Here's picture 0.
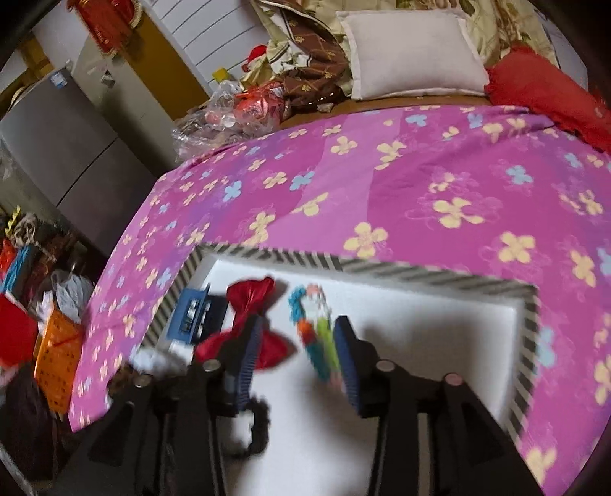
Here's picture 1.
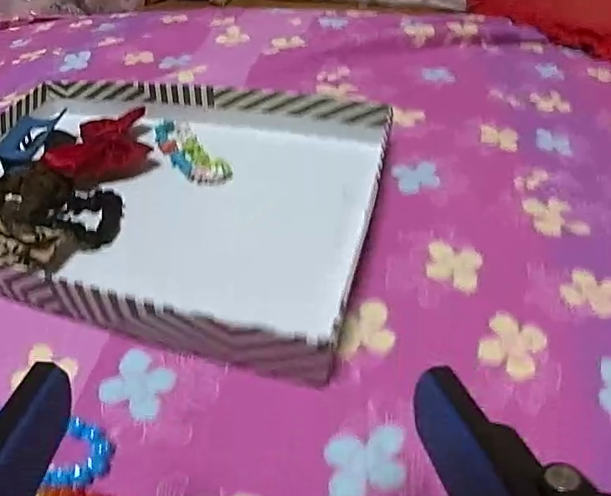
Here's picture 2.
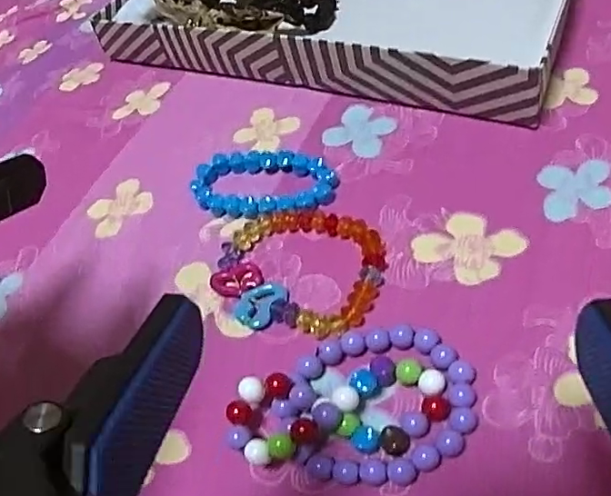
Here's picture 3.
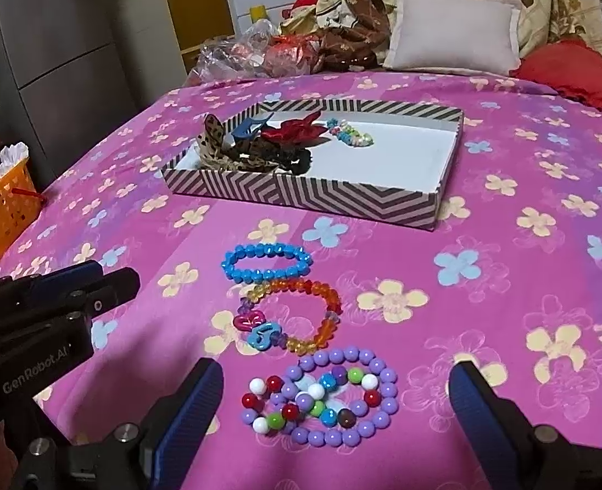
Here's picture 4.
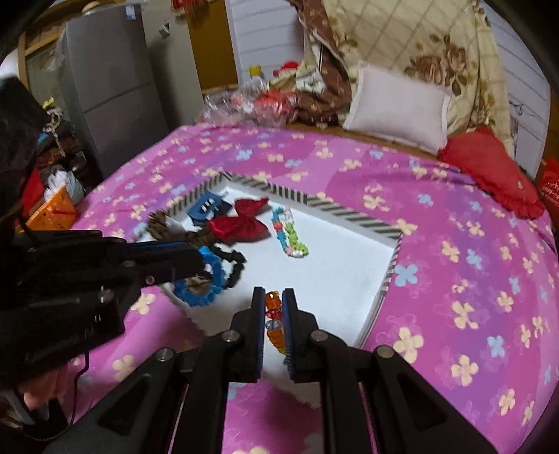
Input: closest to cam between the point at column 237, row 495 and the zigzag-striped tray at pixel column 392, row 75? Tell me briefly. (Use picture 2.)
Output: The point at column 237, row 495, I think.
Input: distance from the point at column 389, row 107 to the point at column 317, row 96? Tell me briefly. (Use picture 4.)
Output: I get 278 millimetres.
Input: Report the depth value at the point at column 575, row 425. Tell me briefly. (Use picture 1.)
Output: It's 212 millimetres away.
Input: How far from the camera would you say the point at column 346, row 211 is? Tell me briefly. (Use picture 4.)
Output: 273 millimetres.
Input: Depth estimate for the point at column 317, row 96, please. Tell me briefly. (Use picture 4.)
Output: Looks like 678 millimetres.
